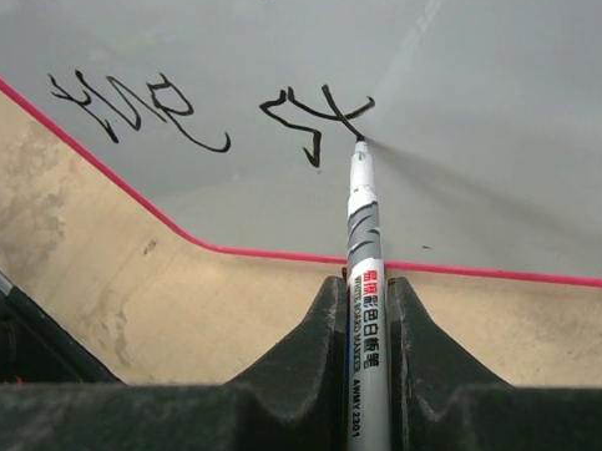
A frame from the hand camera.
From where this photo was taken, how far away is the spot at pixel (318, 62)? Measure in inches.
About 6.8 in
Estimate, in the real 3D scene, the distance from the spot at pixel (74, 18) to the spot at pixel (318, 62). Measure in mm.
About 86 mm
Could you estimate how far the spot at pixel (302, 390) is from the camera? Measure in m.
About 0.075 m
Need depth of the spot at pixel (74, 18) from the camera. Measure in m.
About 0.194 m
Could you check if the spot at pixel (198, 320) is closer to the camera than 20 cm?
No
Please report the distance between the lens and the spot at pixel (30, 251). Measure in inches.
About 18.9 in
